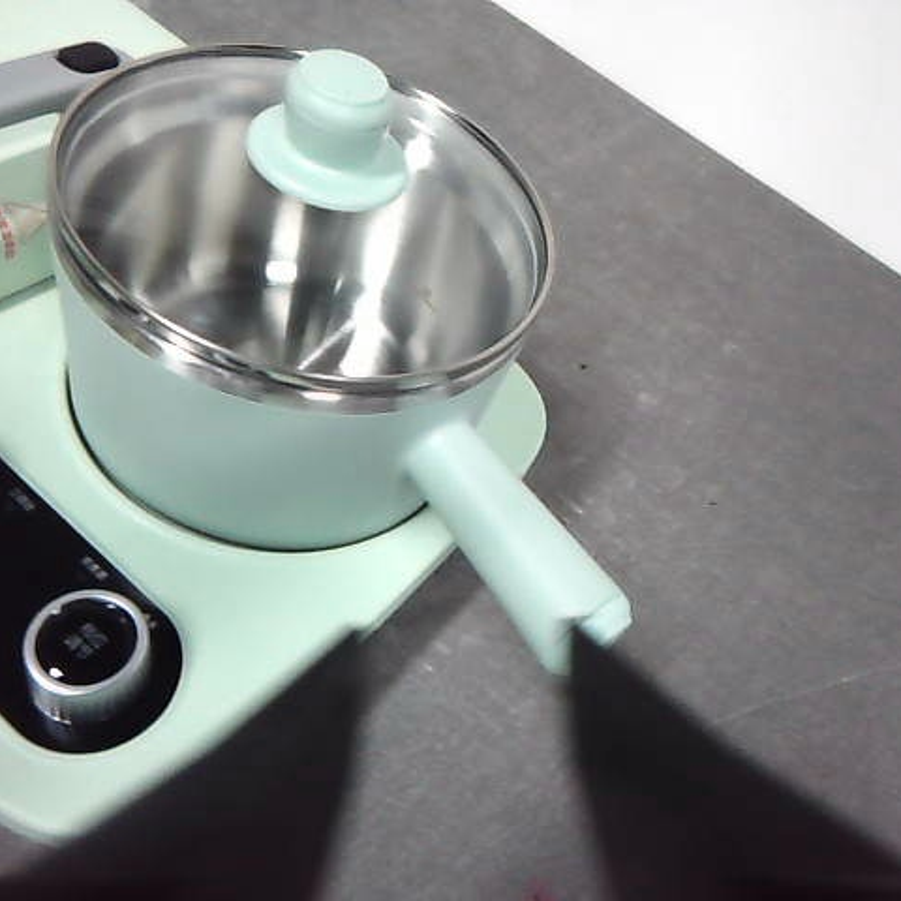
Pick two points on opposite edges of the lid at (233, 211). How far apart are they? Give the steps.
Actual span ≈ 15.2 cm
Edges: (53, 152), (535, 310)
Span in pixels = √((535 - 53)² + (310 - 152)²) = 507 px
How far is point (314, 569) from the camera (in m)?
0.294
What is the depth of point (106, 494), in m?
0.287
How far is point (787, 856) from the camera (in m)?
0.067
